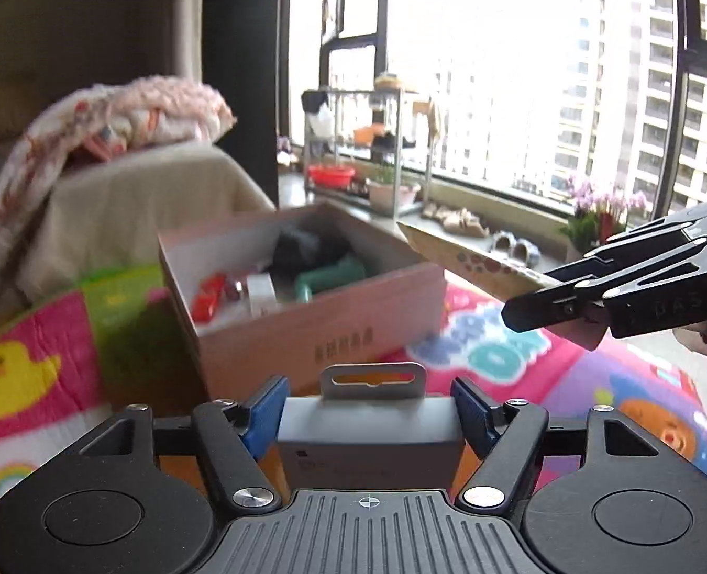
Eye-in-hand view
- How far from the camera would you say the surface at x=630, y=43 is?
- 136.2 cm
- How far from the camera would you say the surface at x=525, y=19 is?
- 175.8 cm
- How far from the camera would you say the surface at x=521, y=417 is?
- 8.6 cm
